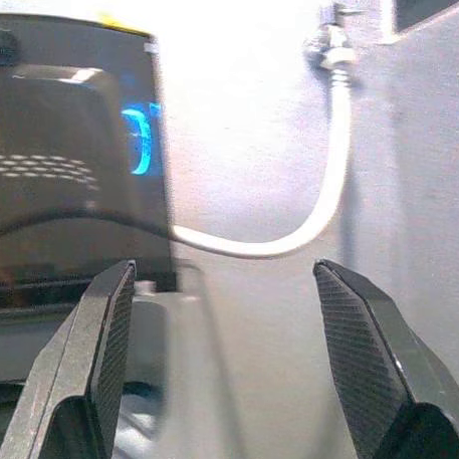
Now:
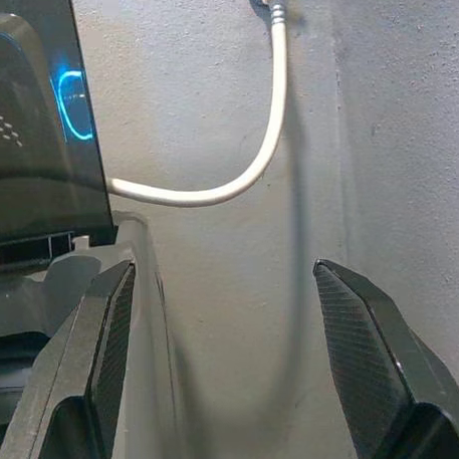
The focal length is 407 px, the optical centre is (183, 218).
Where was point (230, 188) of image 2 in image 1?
[284, 241]
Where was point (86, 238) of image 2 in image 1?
[148, 284]
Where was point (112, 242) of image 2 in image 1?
[174, 289]
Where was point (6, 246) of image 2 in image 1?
[67, 285]
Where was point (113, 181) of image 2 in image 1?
[175, 228]
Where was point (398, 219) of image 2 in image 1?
[456, 284]
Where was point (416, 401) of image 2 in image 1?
on the gripper
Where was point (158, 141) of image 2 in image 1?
[212, 190]
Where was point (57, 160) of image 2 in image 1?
[125, 205]
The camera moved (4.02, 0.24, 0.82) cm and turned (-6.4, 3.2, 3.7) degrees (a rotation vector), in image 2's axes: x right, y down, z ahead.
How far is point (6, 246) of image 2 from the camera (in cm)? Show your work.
Same point in image 1: (67, 285)
Lens distortion: small
With the camera's turn undone = (67, 285) rotated by (6.4, -3.2, -3.7) degrees = (47, 248)
Shift in x = 47 - 6 = 41 px
Pixels from centre = 47 - 183 = -136 px
Depth = (focal length × move right - pixels from centre × move ahead) / shift = (407 × 4.02 - (-136) × 0.82) / 41 = (1636.14 - (-111.52)) / 41 = 1747.66 / 41 = 42.6 cm
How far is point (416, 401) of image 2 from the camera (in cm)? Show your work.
Same point in image 1: it moves with the camera, so can't triangulate
Depth by eye ≈ 6.6 cm
